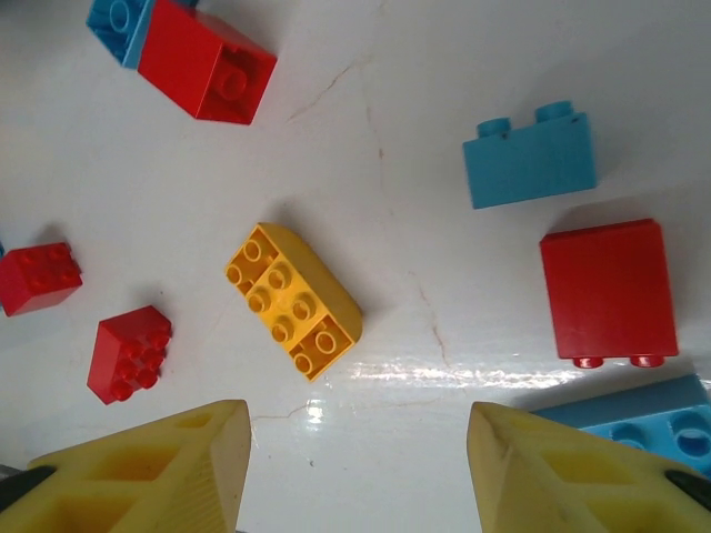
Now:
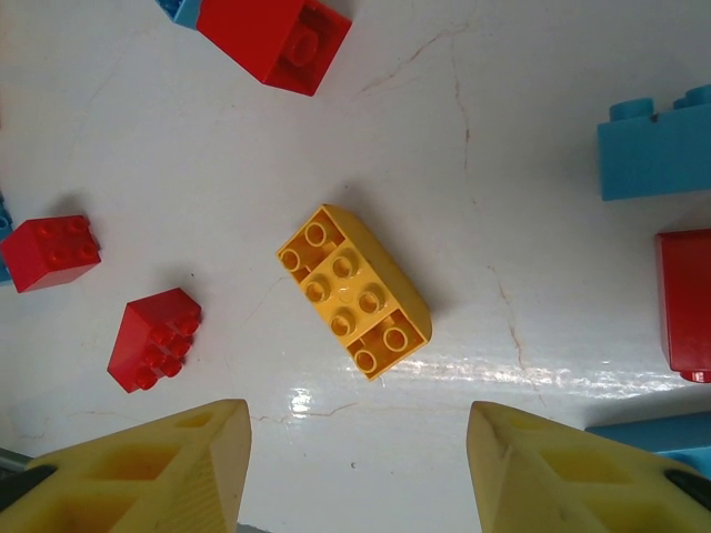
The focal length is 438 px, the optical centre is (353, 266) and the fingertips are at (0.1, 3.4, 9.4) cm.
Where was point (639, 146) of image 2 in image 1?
[496, 159]
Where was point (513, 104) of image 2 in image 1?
[415, 125]
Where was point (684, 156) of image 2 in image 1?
[532, 166]
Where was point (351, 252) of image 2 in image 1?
[284, 265]
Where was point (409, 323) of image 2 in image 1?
[337, 327]
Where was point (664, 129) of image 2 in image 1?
[514, 144]
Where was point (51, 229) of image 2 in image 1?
[34, 257]
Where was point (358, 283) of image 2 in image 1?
[291, 293]
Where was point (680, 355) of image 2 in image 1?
[565, 344]
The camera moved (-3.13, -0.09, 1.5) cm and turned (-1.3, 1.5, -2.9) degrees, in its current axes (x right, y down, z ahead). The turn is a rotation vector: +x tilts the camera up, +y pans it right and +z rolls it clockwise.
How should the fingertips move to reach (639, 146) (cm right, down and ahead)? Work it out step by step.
Same point in image 1: (496, 159)
Lens distortion: small
With the camera's turn undone = (496, 159) rotated by (1.3, -1.5, 2.9) degrees = (490, 156)
Shift in x = 490 - 639 = -149 px
Pixels from centre = 490 - 353 = 137 px
Depth = (focal length × move right - pixels from centre × move ahead) / shift = (438 × (-3.13) - 137 × 1.5) / (-149) = (-1370.94 - 205.5) / (-149) = -1576.44 / (-149) = 10.6 cm
Right of the camera = (x - centre x) × depth / focal length = (639 - 353) × 10.6 / 438 = 6.9 cm
Down from the camera = (y - centre y) × depth / focal length = (146 - 266) × 10.6 / 438 = -2.9 cm
Offset = (right, down, depth) - fingertips = (6.9, -2.9, 10.6) - (0.1, 3.4, 9.4) = (6.8, -6.3, 1.2) cm
Between the fingers? no
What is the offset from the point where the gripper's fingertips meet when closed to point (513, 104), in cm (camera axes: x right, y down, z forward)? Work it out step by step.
Same point in image 1: (415, 125)
Lens distortion: small
With the camera's turn undone = (415, 125) rotated by (1.3, -1.5, 2.9) degrees = (411, 118)
Shift in x = 411 - 513 = -102 px
Pixels from centre = 411 - 353 = 58 px
Depth = (focal length × move right - pixels from centre × move ahead) / shift = (438 × (-3.13) - 58 × 1.5) / (-102) = (-1370.94 - 87) / (-102) = -1457.94 / (-102) = 14.3 cm
Right of the camera = (x - centre x) × depth / focal length = (513 - 353) × 14.3 / 438 = 5.2 cm
Down from the camera = (y - centre y) × depth / focal length = (104 - 266) × 14.3 / 438 = -5.3 cm
Offset = (right, down, depth) - fingertips = (5.2, -5.3, 14.3) - (0.1, 3.4, 9.4) = (5.1, -8.7, 4.9) cm
Between the fingers? no
